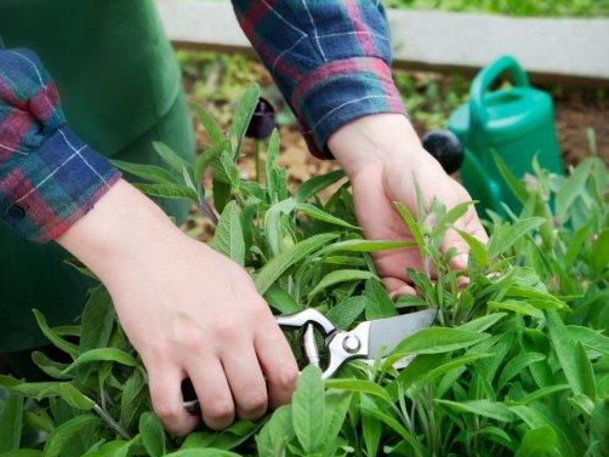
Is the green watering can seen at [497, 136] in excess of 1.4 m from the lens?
Yes
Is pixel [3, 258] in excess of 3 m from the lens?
No
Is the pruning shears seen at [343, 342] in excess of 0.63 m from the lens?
Yes
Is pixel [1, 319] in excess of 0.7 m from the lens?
Yes
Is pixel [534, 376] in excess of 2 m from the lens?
No
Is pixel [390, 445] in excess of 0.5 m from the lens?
Yes
